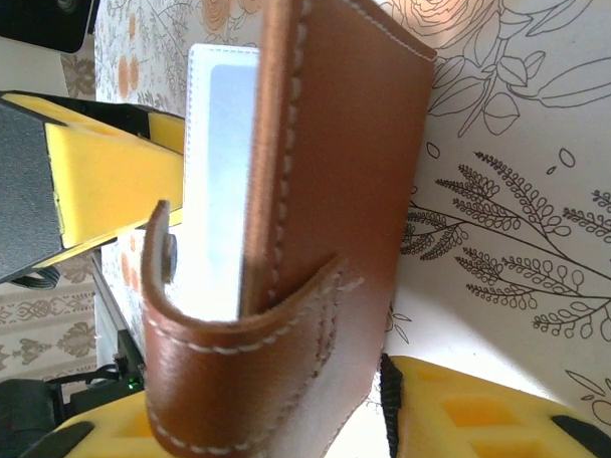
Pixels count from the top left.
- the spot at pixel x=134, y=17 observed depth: 0.333 metres
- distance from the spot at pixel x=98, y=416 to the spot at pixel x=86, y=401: 0.363 metres
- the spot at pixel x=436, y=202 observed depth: 0.111 metres
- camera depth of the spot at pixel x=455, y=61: 0.102 metres
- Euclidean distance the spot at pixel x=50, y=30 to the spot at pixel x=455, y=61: 0.157 metres
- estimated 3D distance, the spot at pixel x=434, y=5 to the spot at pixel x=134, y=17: 0.315 metres
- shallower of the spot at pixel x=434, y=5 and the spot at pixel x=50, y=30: The spot at pixel x=434, y=5
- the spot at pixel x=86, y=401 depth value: 0.363 metres
